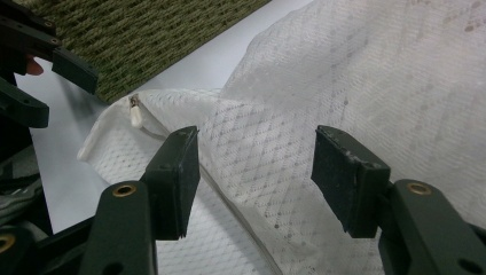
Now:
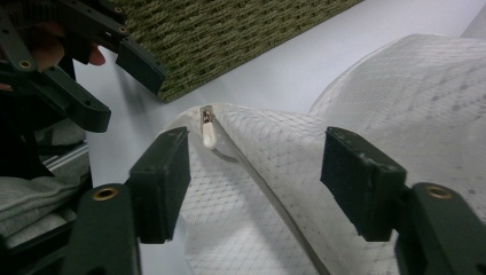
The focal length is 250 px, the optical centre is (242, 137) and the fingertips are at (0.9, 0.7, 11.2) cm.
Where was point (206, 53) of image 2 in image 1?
[140, 53]
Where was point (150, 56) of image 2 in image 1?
[83, 61]
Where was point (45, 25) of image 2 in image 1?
out of view
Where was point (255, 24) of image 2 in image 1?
[181, 23]
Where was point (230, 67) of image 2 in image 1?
[166, 64]
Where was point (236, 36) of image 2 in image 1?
[166, 35]
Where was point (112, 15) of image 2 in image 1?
[43, 29]
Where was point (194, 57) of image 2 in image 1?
[128, 59]
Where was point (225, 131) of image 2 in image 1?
[149, 110]
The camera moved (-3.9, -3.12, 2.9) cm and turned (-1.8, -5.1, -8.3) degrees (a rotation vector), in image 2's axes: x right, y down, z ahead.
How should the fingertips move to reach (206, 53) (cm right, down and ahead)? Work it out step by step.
Match in image 1: (140, 53)
Lens distortion: small
With the camera's turn undone = (140, 53) rotated by (1.8, 5.1, 8.3) degrees = (177, 35)
Shift in x = 177 - 206 = -29 px
Pixels from centre = 177 - 242 = -65 px
Depth = (focal length · move right - pixels from centre · move ahead) / shift = (250 · (-3.9) - (-65) · 2.9) / (-29) = (-975 - (-188.5)) / (-29) = -786.5 / (-29) = 27.1 cm
Right of the camera = (x - centre x) · depth / focal length = (206 - 242) · 27.1 / 250 = -3.9 cm
Down from the camera = (y - centre y) · depth / focal length = (53 - 137) · 27.1 / 250 = -9.1 cm
From the fingertips = (right, down, depth) - fingertips = (-3.9, -9.1, 27.1) - (0.9, 0.7, 11.2) = (-4.8, -9.8, 15.9) cm
Is that point where the fingertips would close? no
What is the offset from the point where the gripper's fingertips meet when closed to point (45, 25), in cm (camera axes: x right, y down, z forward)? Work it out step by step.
Match in image 1: out of view, so can't triangulate
Estimated depth ≈ 18.7 cm
Right of the camera ≈ -14.9 cm
Down from the camera ≈ -8.4 cm
From the fingertips = (right, down, depth) - fingertips = (-14.9, -8.4, 18.7) - (0.9, 0.7, 11.2) = (-15.8, -9.1, 7.5) cm
Is that point where the fingertips would close? no
